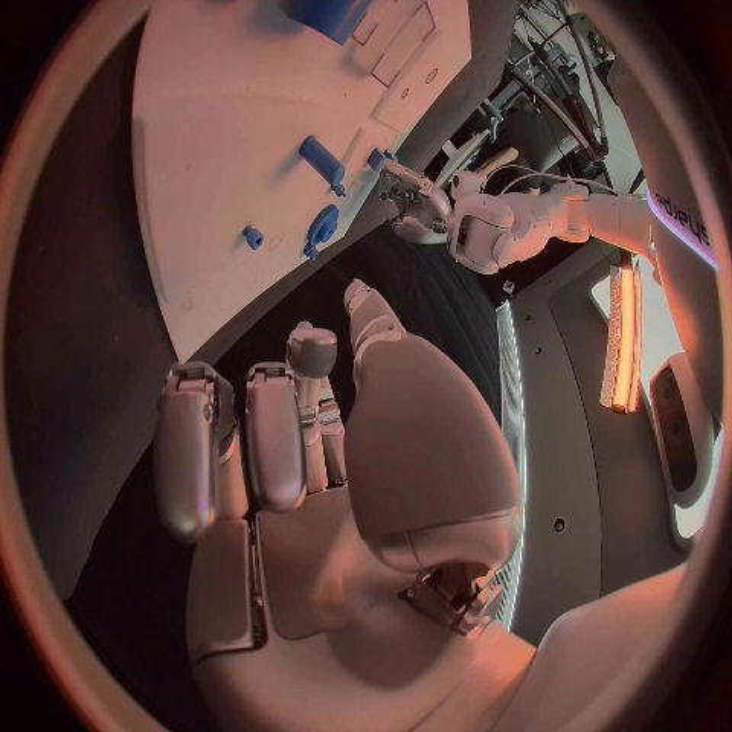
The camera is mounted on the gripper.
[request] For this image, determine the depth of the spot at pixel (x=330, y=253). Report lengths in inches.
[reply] 18.2 inches
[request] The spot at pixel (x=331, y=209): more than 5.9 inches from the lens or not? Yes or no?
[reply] Yes
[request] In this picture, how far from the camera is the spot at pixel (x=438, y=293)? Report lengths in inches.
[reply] 56.3 inches
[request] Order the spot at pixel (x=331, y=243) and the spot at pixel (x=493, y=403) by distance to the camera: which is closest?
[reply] The spot at pixel (x=331, y=243)
